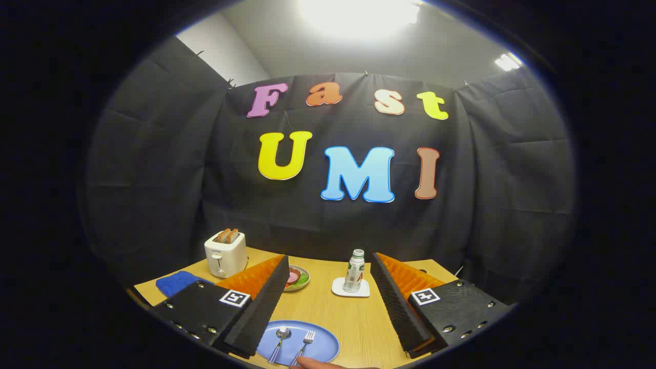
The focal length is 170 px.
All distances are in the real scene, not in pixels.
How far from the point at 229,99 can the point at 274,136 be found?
1.631 feet

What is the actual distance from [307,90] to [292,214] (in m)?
0.656

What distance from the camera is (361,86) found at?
2.060 ft

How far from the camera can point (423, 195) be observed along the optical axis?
0.598 m

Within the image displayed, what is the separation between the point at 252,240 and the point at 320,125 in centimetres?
65.7

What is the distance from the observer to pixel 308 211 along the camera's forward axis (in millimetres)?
656

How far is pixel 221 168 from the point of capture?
0.708 meters

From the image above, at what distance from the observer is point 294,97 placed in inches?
26.23

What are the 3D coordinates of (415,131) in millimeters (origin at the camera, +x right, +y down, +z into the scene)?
(349, -284, 599)

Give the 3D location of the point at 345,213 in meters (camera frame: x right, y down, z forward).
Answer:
(0.054, 0.100, 0.638)

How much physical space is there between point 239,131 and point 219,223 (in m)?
0.542

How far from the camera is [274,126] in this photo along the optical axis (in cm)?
67.4

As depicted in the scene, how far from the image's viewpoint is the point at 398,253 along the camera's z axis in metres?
0.612

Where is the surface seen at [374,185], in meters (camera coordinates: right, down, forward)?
(0.164, -0.024, 0.622)

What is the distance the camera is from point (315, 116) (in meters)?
0.652

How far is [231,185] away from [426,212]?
873 millimetres

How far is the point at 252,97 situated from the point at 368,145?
684 millimetres

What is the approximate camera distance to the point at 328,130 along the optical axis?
646mm
